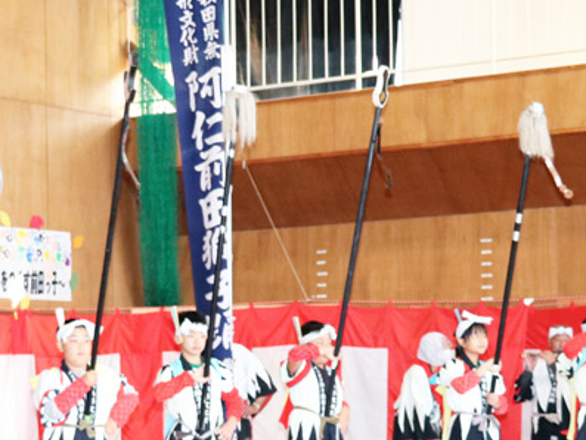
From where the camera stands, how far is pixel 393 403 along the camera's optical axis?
41.4 feet

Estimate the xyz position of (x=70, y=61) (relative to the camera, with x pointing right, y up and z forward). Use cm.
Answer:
(-210, 149, 1527)

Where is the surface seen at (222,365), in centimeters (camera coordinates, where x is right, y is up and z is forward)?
(-37, -76, 837)

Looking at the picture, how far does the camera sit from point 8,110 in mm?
14622

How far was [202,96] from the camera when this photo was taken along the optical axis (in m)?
12.6

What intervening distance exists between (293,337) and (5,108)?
367 centimetres

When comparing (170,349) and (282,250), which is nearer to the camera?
(170,349)

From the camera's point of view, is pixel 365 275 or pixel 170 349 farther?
pixel 365 275

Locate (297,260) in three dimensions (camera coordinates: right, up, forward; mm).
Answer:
(44, -401, 15865)

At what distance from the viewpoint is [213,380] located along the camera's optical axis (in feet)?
27.0

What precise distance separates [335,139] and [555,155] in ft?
6.53

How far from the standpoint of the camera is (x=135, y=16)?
16.0m

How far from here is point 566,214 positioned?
14739mm

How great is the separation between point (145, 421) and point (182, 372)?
184 inches

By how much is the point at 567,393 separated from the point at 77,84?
20.4ft

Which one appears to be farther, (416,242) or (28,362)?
(416,242)

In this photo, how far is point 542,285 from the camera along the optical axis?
1479cm

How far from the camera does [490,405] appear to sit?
9.06m

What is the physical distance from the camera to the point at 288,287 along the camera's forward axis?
1590cm

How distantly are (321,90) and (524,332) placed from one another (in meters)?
4.49

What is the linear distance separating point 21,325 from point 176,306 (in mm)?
2385
